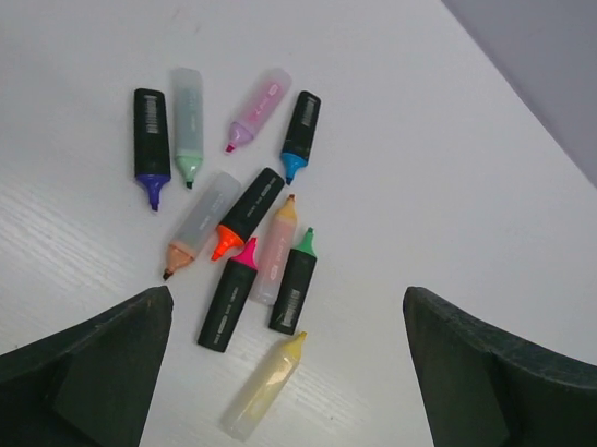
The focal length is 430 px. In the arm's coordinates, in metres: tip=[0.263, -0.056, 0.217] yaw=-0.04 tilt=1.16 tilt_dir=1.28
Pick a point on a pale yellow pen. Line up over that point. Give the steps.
Pale yellow pen: at (263, 388)
Going straight down, the gripper lands at: (162, 321)
Offset right in the image ~ 0.087 m
Offset up in the image ~ -0.055 m
Image right, in the arm's axes = (cos(yaw), sin(yaw)) = (cos(-0.04), sin(-0.04)) = (0.999, -0.040)
Image up, in the arm's axes = (-sin(yaw), cos(yaw)) = (0.040, 0.999)
Move = offset right * image right + offset up * image up = 0.087 * (0.999, -0.040) + (-0.055) * (0.040, 0.999) = (0.085, -0.058) m
Target = tip + move = (0.263, -0.056) + (0.085, -0.058) = (0.348, -0.114) m
Length of the move = sqrt(0.085**2 + (-0.058)**2) = 0.103 m
Lined up already (within 0.02 m)? 0.103 >= 0.02, so no
